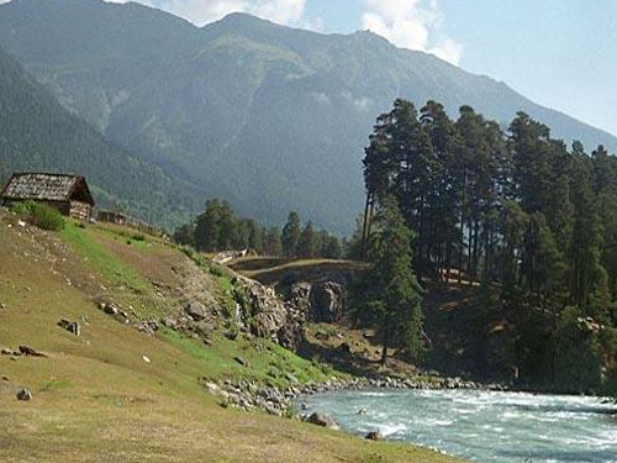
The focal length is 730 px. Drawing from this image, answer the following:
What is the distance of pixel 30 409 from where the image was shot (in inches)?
845

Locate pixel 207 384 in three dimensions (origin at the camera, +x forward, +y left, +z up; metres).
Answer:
(41.73, 5.70, -8.73)

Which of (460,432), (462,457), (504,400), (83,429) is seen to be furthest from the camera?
(504,400)

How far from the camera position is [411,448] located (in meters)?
24.5

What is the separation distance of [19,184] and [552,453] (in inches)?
2266

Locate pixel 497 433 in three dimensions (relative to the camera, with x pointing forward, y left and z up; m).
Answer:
(41.02, -10.85, -11.59)

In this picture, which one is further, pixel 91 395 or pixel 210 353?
pixel 210 353

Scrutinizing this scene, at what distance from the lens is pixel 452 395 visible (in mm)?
67778

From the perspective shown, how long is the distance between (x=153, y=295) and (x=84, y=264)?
5.59 meters

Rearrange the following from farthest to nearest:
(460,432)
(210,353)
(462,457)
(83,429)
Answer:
(210,353)
(460,432)
(462,457)
(83,429)

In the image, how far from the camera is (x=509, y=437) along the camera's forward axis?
3941 centimetres

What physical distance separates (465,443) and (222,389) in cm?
1426

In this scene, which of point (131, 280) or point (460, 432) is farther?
point (131, 280)

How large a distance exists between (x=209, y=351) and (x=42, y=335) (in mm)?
16505

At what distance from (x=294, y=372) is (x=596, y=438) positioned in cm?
2995

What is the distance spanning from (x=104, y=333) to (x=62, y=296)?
222 inches

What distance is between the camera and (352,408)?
5169cm

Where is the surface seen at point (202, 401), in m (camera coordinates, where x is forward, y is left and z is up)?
(33.40, 4.79, -7.77)

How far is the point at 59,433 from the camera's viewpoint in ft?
60.5

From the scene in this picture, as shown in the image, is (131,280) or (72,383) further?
(131,280)

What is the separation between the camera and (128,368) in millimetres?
37299

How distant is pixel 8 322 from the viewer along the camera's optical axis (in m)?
39.1

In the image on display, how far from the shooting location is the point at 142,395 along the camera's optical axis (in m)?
27.7
